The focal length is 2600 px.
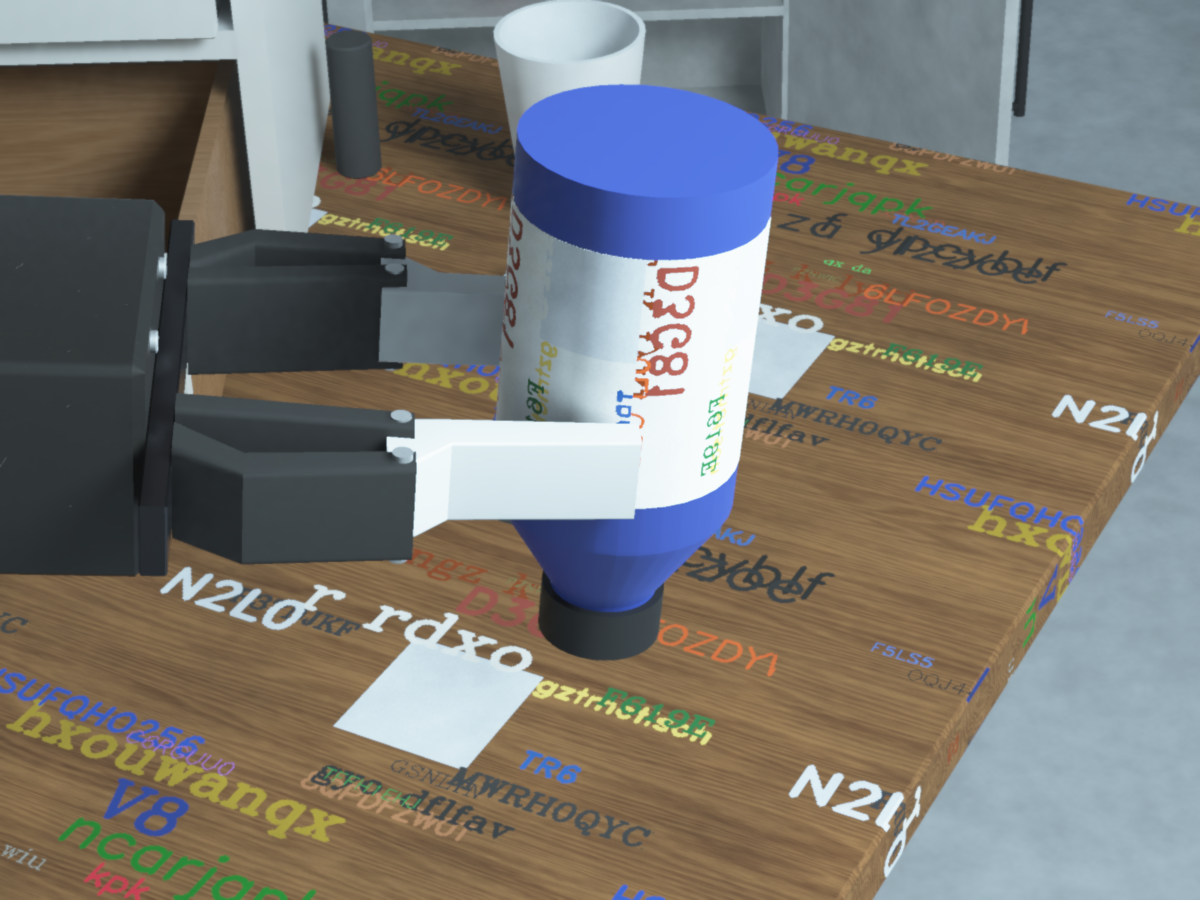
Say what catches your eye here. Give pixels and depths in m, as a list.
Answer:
- bottle [634, 330]: 0.565 m

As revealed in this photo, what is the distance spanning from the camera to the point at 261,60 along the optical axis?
1261 mm

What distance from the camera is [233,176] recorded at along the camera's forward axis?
130.3 centimetres

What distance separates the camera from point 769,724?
1.06 meters

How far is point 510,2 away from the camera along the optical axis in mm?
2681

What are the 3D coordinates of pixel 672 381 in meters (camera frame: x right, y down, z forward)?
(0.016, -0.015, 0.573)

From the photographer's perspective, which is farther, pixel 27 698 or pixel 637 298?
pixel 27 698

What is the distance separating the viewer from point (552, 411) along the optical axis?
0.58 metres

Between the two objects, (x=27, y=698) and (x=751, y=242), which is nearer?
(x=751, y=242)

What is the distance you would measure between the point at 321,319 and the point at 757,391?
658 mm

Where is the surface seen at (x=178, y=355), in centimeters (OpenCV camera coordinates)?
(-9.5, -2.1, 58.8)

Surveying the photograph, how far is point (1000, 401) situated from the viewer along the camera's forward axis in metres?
1.25

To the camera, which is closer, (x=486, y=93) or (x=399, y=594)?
(x=399, y=594)

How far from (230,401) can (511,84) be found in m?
0.81

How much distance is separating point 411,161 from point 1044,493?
18.11 inches

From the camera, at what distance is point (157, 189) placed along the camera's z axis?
53.40 inches

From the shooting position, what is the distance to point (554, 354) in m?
0.57

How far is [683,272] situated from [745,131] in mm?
42
